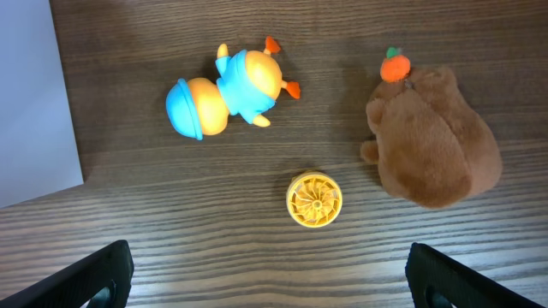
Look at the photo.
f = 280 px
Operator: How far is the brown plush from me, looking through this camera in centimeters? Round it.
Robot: 19 cm
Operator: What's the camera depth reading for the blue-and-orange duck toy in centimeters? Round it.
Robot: 23 cm
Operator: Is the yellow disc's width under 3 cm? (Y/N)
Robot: N
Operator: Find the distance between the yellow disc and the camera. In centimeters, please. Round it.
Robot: 25 cm
